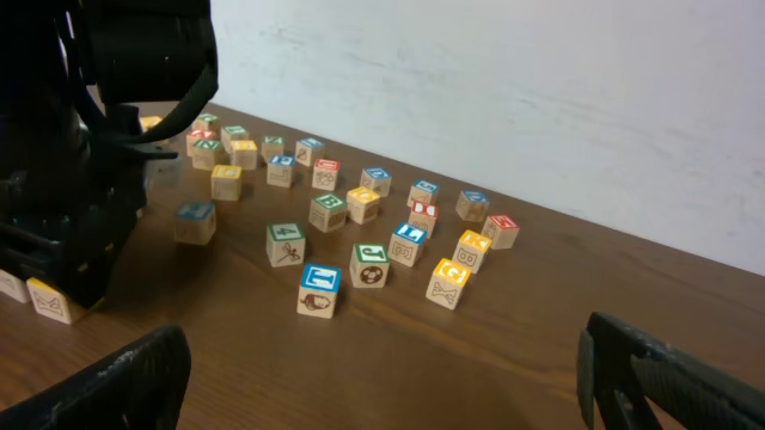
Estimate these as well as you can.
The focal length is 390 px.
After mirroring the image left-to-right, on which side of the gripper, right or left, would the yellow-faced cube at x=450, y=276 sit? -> Left.
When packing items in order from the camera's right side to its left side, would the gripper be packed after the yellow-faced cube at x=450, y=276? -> Yes.
